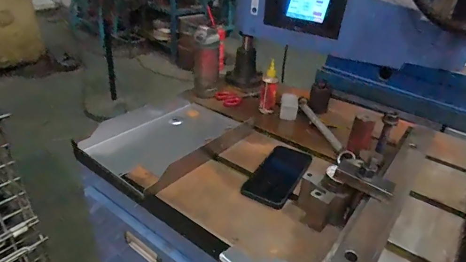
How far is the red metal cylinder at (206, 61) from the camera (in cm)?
88.0
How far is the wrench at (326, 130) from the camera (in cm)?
74.3
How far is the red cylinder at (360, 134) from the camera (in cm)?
63.3
